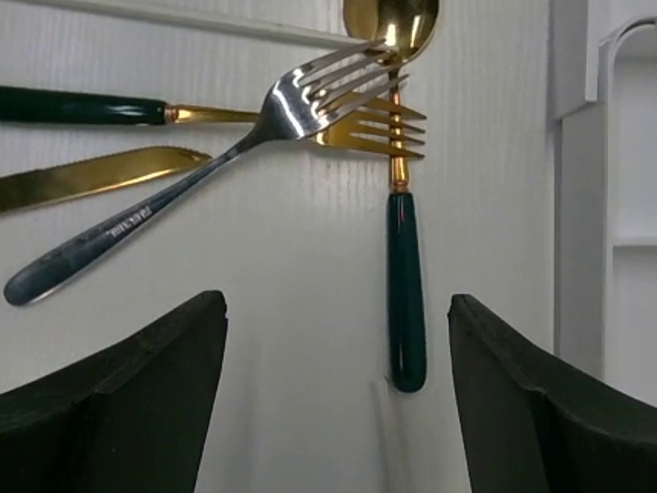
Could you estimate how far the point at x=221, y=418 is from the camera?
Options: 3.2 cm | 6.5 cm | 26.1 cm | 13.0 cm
26.1 cm
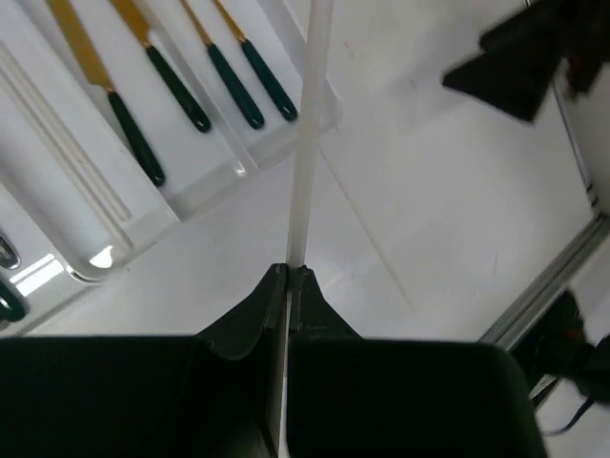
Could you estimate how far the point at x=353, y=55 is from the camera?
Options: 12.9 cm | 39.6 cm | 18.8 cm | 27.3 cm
39.6 cm
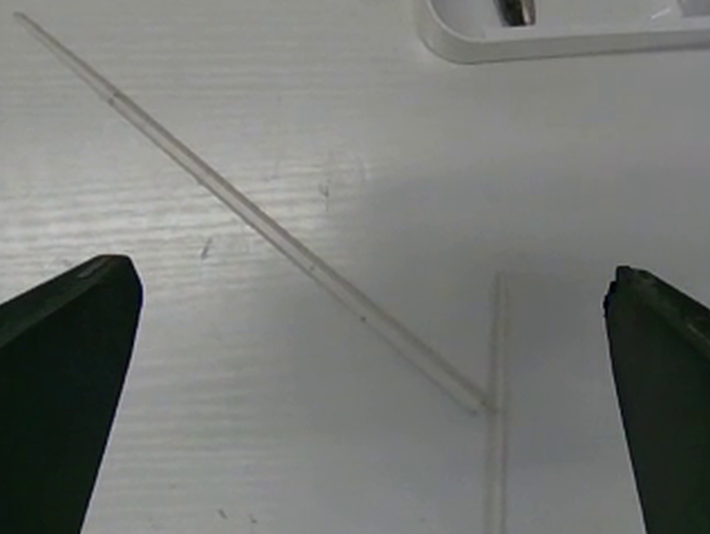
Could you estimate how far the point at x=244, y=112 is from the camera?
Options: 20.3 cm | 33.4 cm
33.4 cm
